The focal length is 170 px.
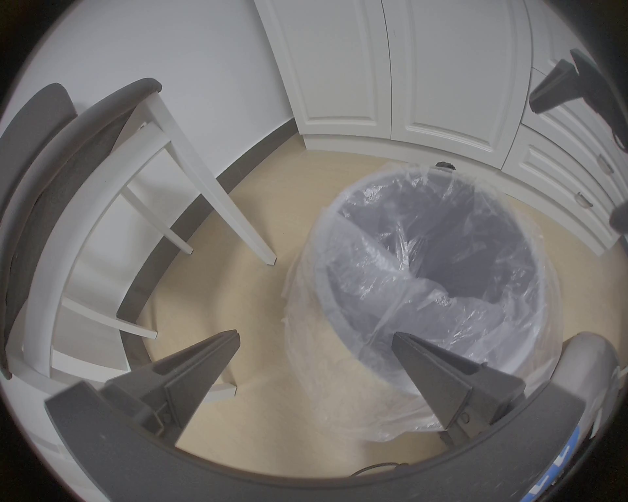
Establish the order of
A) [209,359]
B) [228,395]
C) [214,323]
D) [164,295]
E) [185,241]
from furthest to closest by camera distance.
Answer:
1. [185,241]
2. [164,295]
3. [214,323]
4. [228,395]
5. [209,359]

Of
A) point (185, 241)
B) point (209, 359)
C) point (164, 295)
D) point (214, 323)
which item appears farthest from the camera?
point (185, 241)

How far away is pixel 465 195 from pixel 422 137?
1.467ft

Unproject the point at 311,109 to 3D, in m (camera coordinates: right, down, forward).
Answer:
(-0.011, -0.560, 0.543)

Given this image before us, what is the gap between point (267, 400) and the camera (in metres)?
0.270

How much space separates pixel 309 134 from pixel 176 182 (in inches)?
23.10

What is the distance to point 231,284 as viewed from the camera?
1.450ft

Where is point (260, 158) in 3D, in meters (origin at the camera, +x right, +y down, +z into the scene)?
(-0.276, -0.480, 0.788)

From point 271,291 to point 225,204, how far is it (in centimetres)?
23.0

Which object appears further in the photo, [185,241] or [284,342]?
[185,241]

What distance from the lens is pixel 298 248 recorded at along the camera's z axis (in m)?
0.454

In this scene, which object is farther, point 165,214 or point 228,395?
point 165,214

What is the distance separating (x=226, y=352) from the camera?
0.076 m

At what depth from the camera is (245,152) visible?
2.300 ft

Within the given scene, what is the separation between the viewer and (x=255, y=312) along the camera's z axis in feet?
1.250

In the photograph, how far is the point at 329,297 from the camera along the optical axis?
0.402 feet

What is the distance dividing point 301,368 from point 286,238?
334 millimetres

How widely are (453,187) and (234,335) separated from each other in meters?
0.261

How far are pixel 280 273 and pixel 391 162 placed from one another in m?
0.572

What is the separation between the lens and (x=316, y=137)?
66.5cm

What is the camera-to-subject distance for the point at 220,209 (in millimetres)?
270

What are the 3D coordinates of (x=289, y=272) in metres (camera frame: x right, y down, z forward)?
(-0.061, 0.053, 0.416)

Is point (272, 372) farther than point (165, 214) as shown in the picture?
No
